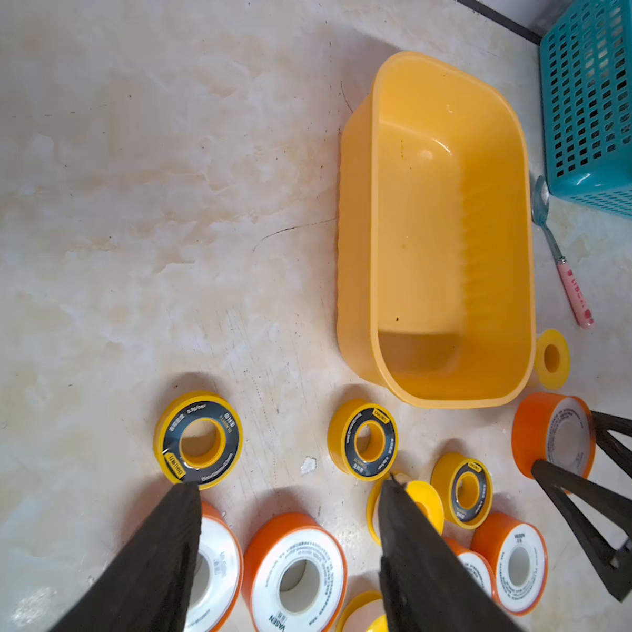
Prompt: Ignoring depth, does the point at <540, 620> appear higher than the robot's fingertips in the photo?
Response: No

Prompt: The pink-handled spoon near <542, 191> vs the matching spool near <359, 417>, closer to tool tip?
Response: The matching spool

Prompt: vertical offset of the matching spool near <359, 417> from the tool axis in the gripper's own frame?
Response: Down by 0.102 m

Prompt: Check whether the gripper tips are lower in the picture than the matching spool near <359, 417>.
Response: Yes

